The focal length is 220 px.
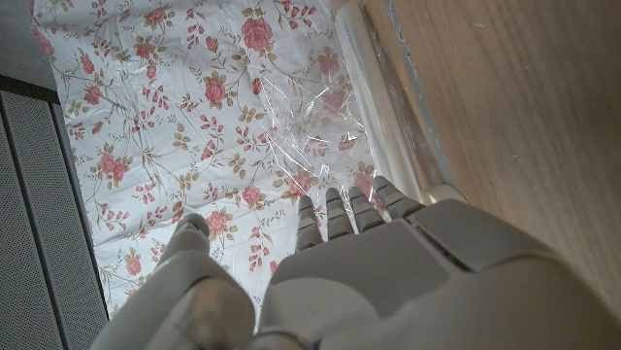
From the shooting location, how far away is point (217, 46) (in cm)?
59.5

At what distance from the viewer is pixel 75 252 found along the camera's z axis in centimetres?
108.9

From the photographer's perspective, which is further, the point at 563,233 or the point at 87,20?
the point at 87,20

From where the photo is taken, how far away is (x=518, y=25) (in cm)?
11.7

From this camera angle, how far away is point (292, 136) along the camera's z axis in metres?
0.560

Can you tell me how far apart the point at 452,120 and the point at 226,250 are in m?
0.549

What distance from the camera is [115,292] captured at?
0.612 m

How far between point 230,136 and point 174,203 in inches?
9.41

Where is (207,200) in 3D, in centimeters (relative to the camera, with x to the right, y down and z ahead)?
(-26.7, 5.1, 58.7)

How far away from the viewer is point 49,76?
1.200m

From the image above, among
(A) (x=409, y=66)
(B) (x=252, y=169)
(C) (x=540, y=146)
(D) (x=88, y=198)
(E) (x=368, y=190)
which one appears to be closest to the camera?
(C) (x=540, y=146)

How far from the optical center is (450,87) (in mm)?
188

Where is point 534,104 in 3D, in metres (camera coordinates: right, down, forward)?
(0.129, -0.039, 0.122)

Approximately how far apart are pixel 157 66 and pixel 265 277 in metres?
0.608

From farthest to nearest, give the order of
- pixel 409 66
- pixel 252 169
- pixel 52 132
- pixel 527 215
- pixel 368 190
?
1. pixel 52 132
2. pixel 252 169
3. pixel 368 190
4. pixel 409 66
5. pixel 527 215

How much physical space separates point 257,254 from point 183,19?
62.9cm

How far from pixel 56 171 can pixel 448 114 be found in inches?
68.63

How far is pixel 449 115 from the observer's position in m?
0.201

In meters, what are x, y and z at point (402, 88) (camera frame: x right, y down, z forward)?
(0.126, -0.109, 0.281)

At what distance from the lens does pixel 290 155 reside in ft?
1.817

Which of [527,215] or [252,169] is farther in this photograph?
[252,169]

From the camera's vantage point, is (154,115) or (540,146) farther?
(154,115)

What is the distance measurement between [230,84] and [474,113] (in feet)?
1.878
